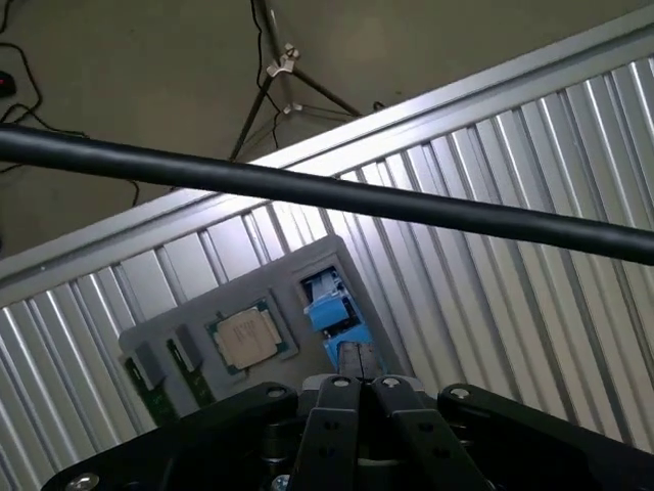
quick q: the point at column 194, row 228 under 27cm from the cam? no
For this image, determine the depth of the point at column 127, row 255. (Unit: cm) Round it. ~33cm
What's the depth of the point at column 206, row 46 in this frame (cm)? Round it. ~118cm
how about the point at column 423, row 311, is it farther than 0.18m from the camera yes
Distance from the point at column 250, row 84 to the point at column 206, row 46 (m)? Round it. ~0.18m
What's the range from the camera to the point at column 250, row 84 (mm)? ~1182mm
